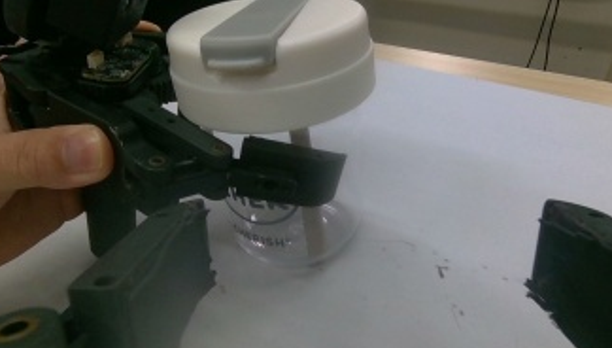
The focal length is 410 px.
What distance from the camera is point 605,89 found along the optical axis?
1.218 ft

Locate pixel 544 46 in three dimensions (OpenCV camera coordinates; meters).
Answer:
(0.763, -0.407, 1.273)

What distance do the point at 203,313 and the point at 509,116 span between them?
0.257m

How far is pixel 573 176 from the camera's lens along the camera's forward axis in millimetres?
238

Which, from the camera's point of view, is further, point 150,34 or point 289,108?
point 150,34

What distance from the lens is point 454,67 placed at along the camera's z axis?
0.453 m

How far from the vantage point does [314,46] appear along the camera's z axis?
0.138 meters

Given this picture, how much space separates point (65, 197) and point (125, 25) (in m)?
0.081

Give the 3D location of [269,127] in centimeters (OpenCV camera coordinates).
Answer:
(-1.2, -1.6, 14.3)

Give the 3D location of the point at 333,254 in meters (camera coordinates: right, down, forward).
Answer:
(0.015, 0.042, 0.212)

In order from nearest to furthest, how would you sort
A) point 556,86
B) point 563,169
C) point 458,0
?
1. point 563,169
2. point 556,86
3. point 458,0

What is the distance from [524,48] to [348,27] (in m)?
1.409

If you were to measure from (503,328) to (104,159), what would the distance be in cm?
16.5

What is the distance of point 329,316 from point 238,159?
0.083m

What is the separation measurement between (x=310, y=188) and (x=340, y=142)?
157 mm

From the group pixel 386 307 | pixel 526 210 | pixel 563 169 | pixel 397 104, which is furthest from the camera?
pixel 397 104

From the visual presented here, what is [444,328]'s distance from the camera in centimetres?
16.8

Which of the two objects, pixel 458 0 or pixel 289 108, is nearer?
pixel 289 108

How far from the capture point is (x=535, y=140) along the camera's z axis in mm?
275

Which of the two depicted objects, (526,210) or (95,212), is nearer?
(95,212)

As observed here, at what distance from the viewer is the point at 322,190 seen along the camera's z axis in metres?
0.149

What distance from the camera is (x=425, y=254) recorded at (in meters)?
0.204

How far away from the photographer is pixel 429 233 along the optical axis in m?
0.215
